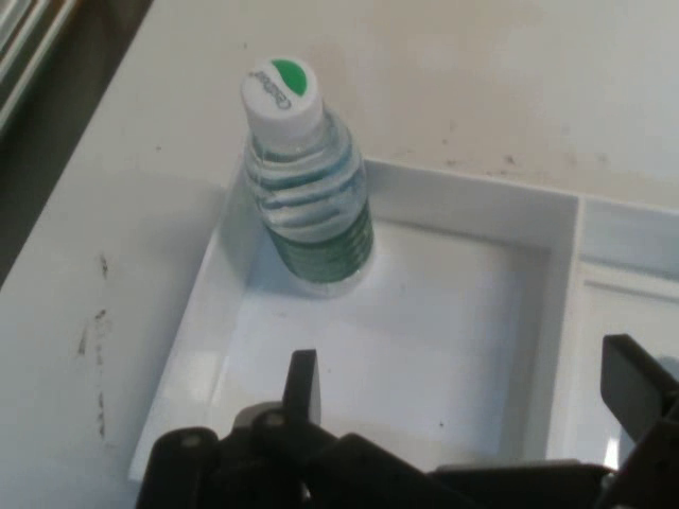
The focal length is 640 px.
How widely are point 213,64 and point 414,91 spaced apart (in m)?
0.159

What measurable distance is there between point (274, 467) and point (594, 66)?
0.443 m

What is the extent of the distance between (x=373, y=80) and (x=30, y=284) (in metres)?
0.286

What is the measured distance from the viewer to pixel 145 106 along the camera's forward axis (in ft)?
1.622

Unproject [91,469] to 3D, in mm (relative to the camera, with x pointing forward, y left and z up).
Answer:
(394, 151, -131)

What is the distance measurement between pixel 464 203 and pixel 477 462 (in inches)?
6.03

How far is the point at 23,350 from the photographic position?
0.426 meters

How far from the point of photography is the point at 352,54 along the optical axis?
498mm

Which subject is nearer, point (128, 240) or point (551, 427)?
point (551, 427)

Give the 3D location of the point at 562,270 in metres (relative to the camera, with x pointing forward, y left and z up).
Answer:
(0.365, -0.126, -0.010)

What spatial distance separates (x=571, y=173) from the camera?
443 mm

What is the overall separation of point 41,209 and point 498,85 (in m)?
0.346

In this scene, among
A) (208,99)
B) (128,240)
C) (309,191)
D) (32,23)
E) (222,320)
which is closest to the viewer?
(309,191)

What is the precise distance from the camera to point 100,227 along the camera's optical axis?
1.499 feet

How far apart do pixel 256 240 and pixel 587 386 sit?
0.226m

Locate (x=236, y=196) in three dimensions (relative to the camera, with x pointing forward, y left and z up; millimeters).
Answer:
(379, 62, 34)

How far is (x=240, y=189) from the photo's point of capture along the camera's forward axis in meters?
0.383

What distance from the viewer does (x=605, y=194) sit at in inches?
17.13

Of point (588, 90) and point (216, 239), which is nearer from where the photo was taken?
point (216, 239)

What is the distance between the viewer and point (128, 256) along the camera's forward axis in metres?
0.447

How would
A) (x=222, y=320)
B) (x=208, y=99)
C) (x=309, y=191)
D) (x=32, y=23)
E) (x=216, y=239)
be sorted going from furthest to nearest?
1. (x=32, y=23)
2. (x=208, y=99)
3. (x=222, y=320)
4. (x=216, y=239)
5. (x=309, y=191)

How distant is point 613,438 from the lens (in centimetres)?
37.5
